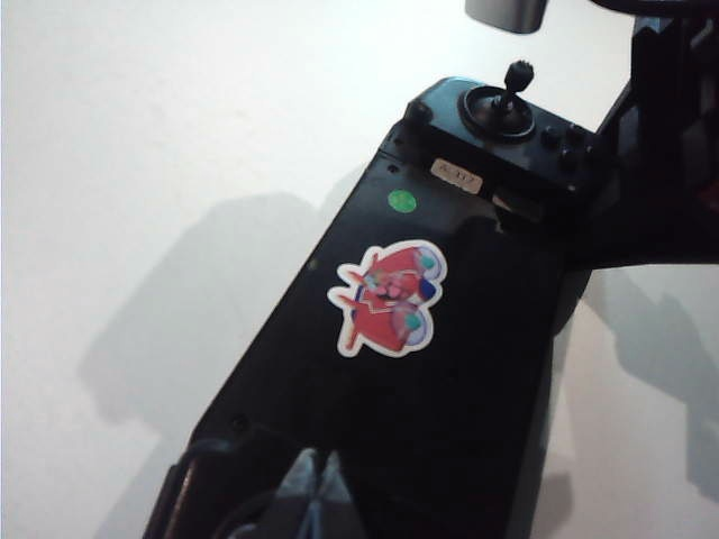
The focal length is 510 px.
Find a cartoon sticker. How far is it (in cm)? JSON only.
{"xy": [390, 294], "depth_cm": 15.7}
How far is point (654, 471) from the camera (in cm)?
18.6
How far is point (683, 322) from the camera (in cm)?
22.9
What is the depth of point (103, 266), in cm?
16.3
